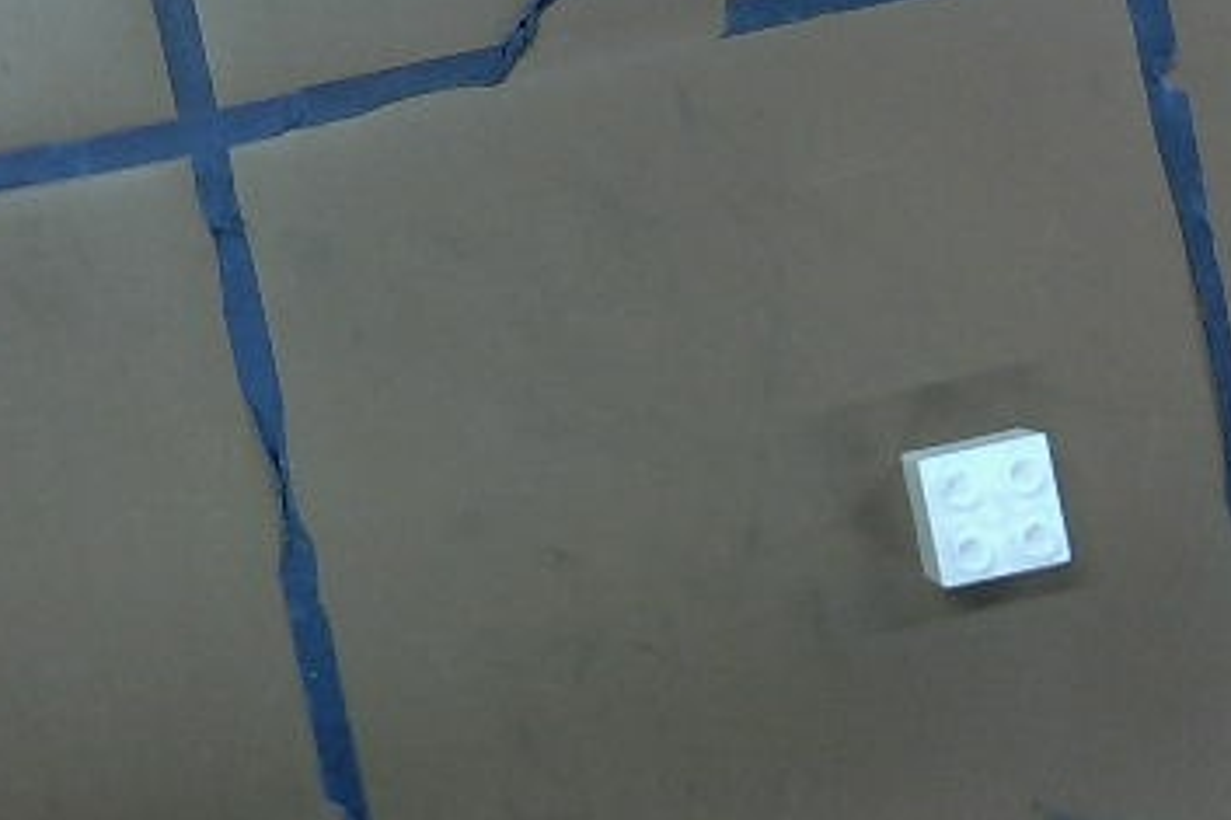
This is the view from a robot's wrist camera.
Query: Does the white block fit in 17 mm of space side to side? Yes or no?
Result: No
